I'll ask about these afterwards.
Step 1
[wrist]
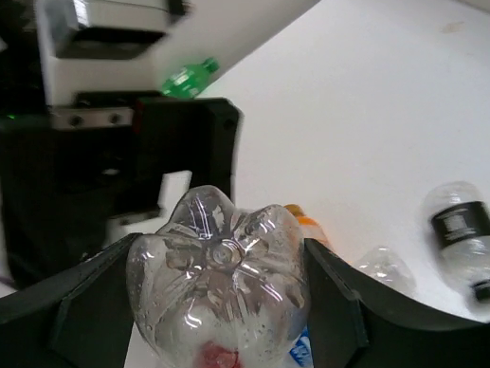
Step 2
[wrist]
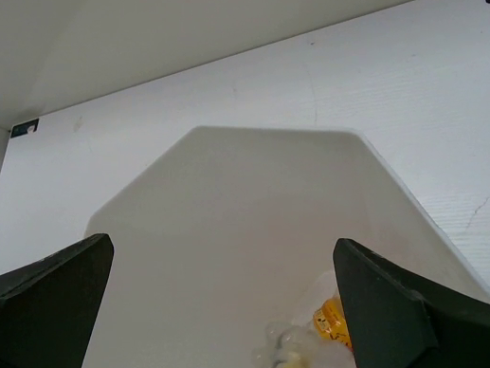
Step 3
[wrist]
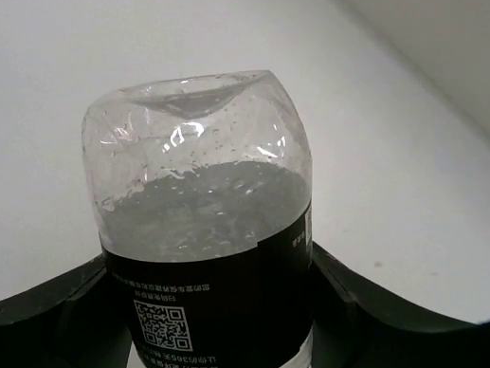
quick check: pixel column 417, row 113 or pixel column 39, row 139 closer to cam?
When pixel column 417, row 113 and pixel column 39, row 139 are compared by distance to the camera, the closer is pixel column 39, row 139.

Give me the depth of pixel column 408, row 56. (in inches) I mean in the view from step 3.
The range from the camera to pixel column 408, row 56 is 18.3 inches.

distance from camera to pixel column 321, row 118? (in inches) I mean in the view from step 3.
Pixel column 321, row 118 appears at a camera distance of 18.9 inches.

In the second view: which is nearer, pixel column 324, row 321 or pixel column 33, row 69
Depth-wise, of pixel column 324, row 321 and pixel column 33, row 69, the nearer is pixel column 324, row 321.

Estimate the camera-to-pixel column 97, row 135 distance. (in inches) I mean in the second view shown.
From where the picture was taken, pixel column 97, row 135 is about 29.2 inches away.

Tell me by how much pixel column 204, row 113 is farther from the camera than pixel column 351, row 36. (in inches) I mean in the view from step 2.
The additional distance from the camera to pixel column 204, row 113, beyond pixel column 351, row 36, is 3.6 inches.

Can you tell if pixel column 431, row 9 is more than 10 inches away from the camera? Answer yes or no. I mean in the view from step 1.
yes

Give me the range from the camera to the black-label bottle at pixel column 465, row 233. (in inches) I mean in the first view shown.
Looking through the camera, the black-label bottle at pixel column 465, row 233 is about 15.9 inches away.

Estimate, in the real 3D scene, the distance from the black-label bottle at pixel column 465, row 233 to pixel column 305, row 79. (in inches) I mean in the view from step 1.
A straight line from the black-label bottle at pixel column 465, row 233 to pixel column 305, row 79 would be 16.3 inches long.

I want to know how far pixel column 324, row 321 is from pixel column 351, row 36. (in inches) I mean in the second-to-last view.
Going straight from pixel column 324, row 321 to pixel column 351, row 36 covers 14.8 inches.

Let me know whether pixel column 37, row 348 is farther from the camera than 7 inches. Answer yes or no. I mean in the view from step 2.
no

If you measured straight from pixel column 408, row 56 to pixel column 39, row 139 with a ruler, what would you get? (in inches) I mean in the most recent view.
Straight-line distance, pixel column 408, row 56 to pixel column 39, row 139: 17.8 inches.

